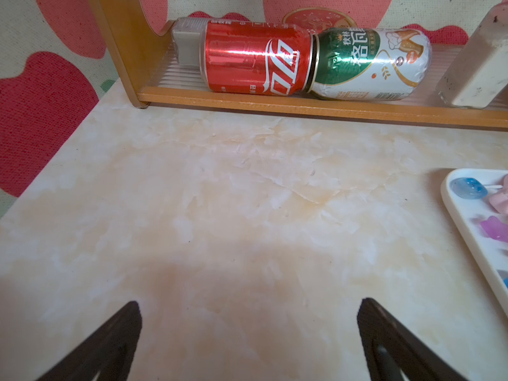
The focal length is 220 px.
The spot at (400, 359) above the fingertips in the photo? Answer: No.
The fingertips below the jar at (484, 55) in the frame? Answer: Yes.
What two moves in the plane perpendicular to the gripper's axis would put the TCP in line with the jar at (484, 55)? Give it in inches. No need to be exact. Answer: Right by 9 in, up by 4 in.
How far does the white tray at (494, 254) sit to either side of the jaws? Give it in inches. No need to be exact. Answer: Right by 8 in.
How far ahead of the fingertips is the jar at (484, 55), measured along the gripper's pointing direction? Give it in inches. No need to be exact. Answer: 7 in.
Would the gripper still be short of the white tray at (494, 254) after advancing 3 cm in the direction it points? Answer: Yes.
